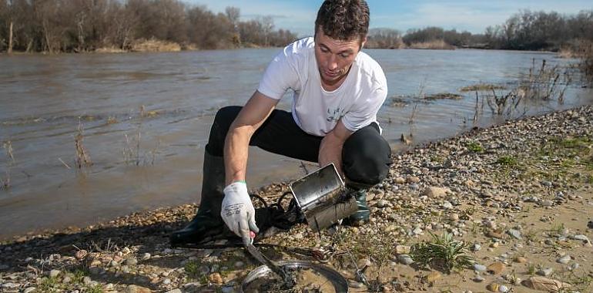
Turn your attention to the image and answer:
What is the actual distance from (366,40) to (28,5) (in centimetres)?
3623

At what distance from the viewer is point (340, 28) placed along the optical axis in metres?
2.30

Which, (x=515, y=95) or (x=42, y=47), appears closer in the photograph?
(x=515, y=95)

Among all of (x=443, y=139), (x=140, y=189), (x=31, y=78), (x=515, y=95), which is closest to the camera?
(x=140, y=189)

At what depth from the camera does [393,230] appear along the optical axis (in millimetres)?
2875

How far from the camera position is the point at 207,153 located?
9.32 feet

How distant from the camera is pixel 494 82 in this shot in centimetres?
1677

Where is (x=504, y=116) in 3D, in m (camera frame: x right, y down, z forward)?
(4.25, -0.62, 9.58)

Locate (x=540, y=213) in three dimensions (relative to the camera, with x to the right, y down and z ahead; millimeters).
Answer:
(1604, 443, 3092)

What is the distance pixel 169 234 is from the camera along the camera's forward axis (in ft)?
10.2

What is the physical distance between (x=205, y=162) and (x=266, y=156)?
2994 mm

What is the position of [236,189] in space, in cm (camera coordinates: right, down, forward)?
(-29, 20, 224)

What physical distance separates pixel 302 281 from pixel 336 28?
1.26 meters

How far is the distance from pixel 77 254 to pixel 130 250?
290 mm

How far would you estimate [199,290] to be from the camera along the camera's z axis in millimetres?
2260

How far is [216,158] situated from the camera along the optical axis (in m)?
2.78

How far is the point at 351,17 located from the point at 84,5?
127 ft

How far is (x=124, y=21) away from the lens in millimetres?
38938

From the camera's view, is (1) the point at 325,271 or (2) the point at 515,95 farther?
(2) the point at 515,95

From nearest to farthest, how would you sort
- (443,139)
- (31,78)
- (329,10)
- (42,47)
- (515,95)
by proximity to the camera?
(329,10), (443,139), (515,95), (31,78), (42,47)

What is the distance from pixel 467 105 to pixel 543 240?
9.11m

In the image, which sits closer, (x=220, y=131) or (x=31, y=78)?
(x=220, y=131)

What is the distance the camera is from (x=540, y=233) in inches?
109
